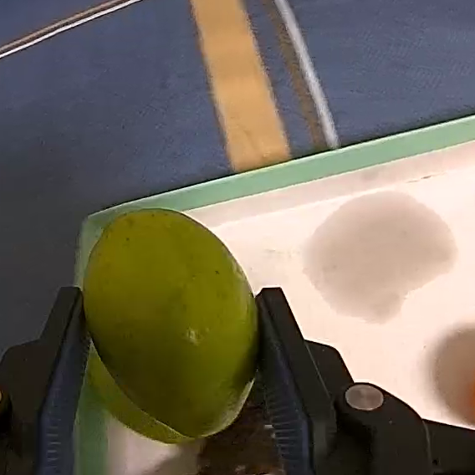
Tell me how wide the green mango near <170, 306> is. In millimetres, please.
Roughly 35 mm.
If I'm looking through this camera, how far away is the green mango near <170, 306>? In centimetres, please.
About 9.7 cm.
